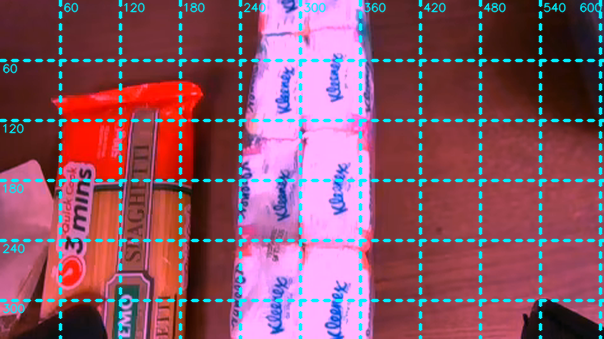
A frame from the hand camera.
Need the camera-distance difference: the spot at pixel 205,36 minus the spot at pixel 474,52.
0.044 metres farther.

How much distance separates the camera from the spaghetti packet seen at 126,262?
0.232 metres.

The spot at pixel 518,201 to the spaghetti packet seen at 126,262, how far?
Close to 0.224 metres.

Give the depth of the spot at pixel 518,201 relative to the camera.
About 0.230 metres.

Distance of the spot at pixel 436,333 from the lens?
Estimated at 0.220 metres.

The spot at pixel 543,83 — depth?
Estimated at 0.246 metres.

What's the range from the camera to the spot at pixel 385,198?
I'd estimate 0.246 metres.

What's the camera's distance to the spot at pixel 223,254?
Approximately 0.256 metres.

